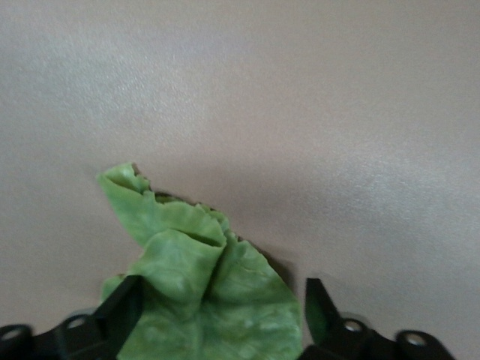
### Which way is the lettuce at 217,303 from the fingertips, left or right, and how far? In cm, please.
Left 0.2 centimeters.

